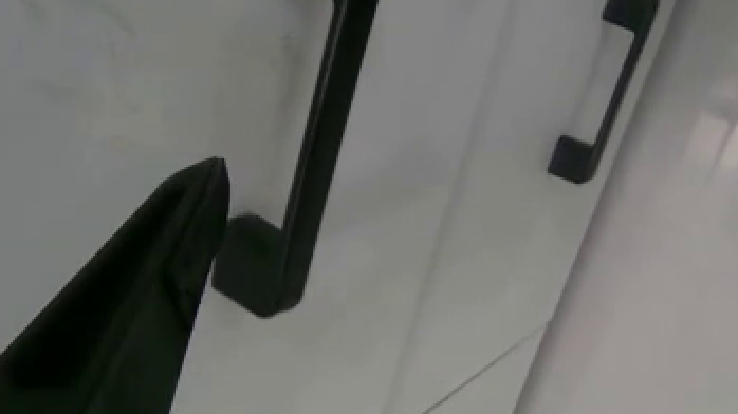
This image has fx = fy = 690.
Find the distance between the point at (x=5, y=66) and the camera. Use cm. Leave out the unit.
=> 13.2
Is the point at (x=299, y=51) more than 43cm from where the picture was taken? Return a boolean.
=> False
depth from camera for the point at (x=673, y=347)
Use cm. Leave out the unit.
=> 54.2
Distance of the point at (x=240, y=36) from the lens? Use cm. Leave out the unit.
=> 16.7
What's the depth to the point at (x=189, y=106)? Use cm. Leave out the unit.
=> 16.5
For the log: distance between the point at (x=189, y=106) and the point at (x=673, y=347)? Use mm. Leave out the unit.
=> 495
